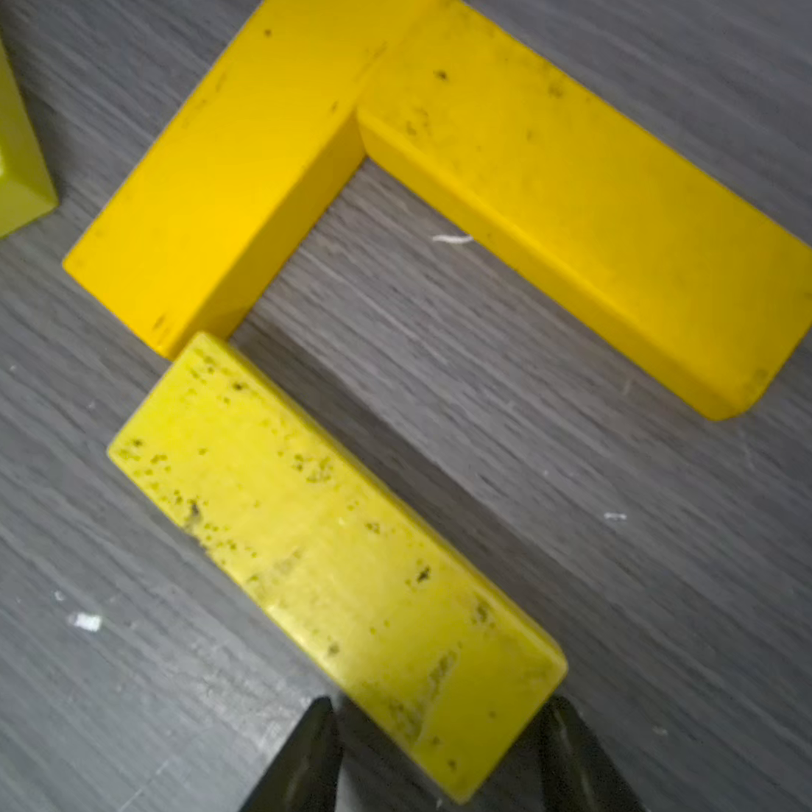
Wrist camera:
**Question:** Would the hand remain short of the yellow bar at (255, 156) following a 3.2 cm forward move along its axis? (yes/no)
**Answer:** yes

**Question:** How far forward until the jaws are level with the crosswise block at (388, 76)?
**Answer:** 53 mm

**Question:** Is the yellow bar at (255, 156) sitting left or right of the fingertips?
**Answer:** left

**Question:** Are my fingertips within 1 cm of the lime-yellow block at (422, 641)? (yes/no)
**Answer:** no

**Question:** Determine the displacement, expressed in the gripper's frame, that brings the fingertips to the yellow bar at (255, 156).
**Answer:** left: 40 mm / up: 91 mm / forward: 47 mm

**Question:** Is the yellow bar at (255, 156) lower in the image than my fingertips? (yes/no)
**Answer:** no

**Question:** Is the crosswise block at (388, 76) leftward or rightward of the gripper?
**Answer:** left

